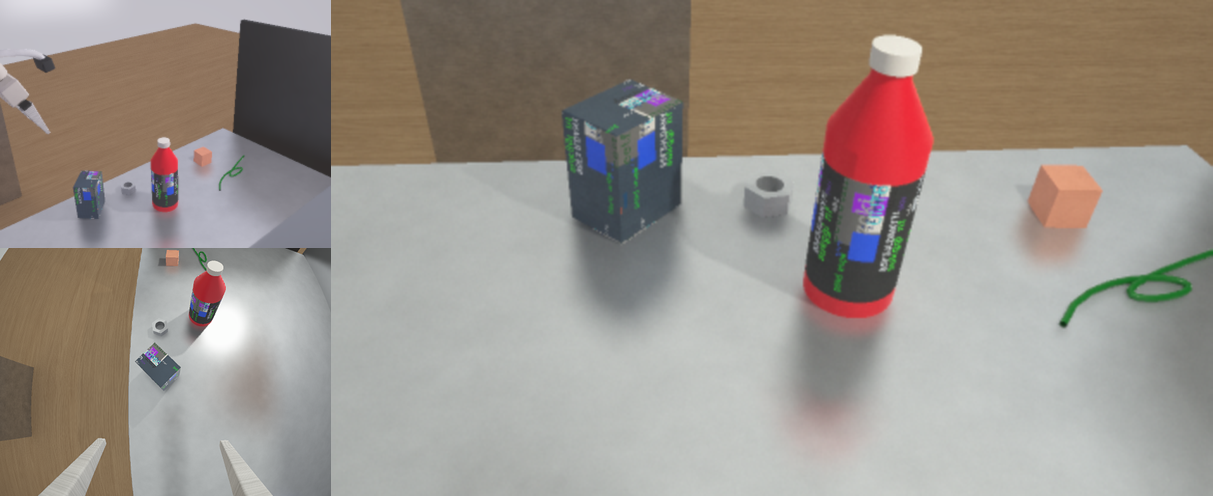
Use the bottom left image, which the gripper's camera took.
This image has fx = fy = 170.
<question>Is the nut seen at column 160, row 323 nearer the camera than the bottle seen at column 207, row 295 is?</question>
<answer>no</answer>
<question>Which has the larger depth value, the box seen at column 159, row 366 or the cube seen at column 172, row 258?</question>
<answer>cube</answer>
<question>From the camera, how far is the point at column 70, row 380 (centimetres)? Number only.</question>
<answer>136.7</answer>
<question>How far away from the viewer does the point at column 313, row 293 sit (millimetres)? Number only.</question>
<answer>442</answer>
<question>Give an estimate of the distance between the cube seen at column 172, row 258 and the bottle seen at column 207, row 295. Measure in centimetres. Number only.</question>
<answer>26.1</answer>
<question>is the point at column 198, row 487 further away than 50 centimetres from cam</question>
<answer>no</answer>
